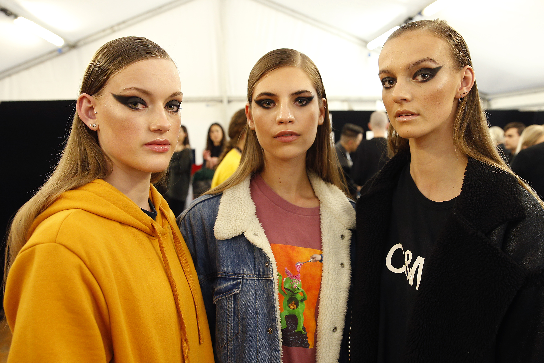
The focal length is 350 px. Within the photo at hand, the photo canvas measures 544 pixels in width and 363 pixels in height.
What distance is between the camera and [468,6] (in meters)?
5.59

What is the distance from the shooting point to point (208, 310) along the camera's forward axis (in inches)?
51.4

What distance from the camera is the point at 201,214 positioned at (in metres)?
1.36

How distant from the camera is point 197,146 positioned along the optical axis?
822 cm

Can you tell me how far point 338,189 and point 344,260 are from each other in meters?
0.35

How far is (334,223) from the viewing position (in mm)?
1401

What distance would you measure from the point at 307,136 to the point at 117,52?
0.72 metres

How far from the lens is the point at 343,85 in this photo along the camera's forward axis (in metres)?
8.33

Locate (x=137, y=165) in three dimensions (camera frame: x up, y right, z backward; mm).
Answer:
(46, -390, -1026)

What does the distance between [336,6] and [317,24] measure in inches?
36.7

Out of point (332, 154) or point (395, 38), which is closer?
point (395, 38)

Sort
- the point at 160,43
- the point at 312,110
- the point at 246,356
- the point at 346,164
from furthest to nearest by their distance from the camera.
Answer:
the point at 160,43 → the point at 346,164 → the point at 312,110 → the point at 246,356

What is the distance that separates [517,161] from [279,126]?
2.08m

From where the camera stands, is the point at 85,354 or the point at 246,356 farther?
the point at 246,356

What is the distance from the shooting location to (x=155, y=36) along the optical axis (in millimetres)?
7687

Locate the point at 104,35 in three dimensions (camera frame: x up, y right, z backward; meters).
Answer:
(3.05, -3.50, -7.44)

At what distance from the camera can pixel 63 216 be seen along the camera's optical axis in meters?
0.85

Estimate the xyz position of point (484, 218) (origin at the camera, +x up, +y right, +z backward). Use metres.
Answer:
(-0.10, 0.59, -0.94)

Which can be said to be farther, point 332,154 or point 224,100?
point 224,100

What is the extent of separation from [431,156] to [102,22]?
7.80 m

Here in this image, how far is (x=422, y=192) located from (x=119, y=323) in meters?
0.97

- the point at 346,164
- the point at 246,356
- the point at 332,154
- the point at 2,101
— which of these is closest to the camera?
the point at 246,356

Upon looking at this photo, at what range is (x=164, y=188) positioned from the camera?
84.7 inches
